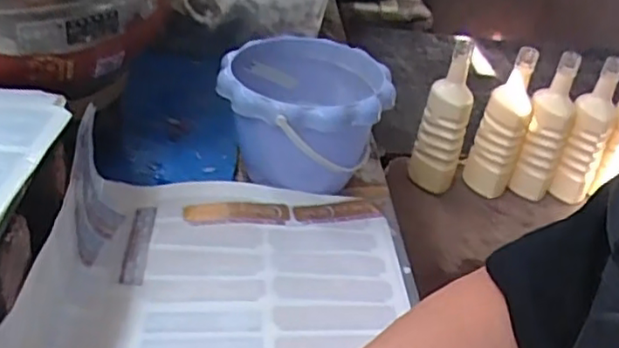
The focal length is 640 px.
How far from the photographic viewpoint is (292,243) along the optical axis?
0.546 metres

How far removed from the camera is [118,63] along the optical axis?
51.6 centimetres

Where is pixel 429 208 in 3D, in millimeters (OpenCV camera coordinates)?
(205, 58, 1094)

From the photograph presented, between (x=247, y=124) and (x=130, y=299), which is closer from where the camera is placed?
(x=130, y=299)

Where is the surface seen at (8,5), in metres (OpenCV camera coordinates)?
(-0.195, -0.109, 0.422)

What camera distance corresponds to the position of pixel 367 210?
59.3 cm

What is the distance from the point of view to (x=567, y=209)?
1140 mm

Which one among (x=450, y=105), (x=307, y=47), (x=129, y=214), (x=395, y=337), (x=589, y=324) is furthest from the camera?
(x=450, y=105)

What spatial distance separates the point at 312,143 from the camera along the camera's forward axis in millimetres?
530

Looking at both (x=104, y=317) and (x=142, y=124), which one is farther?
(x=142, y=124)

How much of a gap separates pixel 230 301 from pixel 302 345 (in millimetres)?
66

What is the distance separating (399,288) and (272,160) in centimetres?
16.1

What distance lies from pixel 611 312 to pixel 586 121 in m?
0.942

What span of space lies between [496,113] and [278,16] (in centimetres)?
45.8

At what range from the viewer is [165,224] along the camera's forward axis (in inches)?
20.99

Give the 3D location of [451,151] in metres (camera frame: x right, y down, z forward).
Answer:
(0.236, -0.038, 1.066)

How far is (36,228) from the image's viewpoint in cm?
38.4

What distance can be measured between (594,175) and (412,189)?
1.037 feet

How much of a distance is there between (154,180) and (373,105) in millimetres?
216

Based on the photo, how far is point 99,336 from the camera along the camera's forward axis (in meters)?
0.446

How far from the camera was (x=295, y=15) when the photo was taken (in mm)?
783

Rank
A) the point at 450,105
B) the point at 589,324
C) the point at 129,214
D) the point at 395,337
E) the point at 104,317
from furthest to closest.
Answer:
the point at 450,105, the point at 129,214, the point at 104,317, the point at 395,337, the point at 589,324

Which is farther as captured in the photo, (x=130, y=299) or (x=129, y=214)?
(x=129, y=214)
